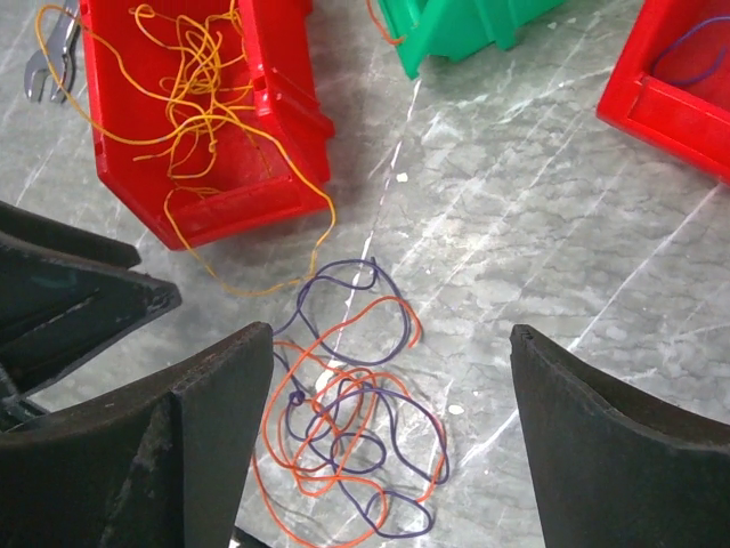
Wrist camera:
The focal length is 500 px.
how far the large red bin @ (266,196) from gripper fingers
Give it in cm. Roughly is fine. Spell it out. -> seventeen centimetres
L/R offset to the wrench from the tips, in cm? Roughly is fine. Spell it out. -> twenty-eight centimetres to the left
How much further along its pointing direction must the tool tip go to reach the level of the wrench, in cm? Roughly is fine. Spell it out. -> thirty-three centimetres
